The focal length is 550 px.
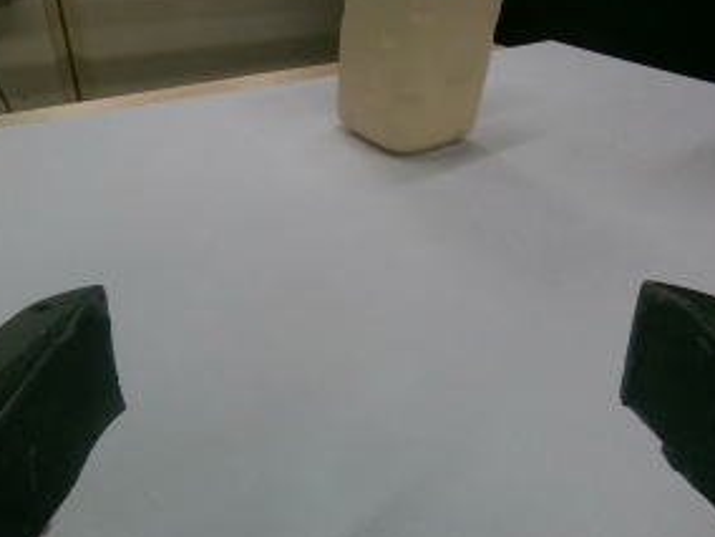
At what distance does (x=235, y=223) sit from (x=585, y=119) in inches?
12.84

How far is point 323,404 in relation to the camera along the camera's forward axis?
0.195 m

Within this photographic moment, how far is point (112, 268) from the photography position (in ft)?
0.814

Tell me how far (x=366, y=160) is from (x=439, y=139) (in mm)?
53

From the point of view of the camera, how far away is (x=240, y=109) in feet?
1.395

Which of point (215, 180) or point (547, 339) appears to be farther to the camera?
point (215, 180)

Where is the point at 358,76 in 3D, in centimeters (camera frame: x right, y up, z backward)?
(0.0, 12.7, -36.3)

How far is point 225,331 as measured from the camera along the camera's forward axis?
22.1 cm

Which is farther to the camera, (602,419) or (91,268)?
(91,268)

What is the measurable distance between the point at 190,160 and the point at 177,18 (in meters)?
1.318

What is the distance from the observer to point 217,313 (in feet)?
0.751

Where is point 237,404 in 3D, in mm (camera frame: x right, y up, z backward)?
(-43, -48, -191)

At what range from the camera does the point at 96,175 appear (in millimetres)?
320

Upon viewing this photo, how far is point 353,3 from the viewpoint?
0.347 meters

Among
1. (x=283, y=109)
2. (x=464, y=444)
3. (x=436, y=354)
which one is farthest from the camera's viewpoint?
(x=283, y=109)

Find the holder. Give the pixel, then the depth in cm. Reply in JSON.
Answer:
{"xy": [421, 49], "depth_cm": 32.9}

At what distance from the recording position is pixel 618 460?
0.618 feet

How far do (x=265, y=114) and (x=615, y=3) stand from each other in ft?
2.913
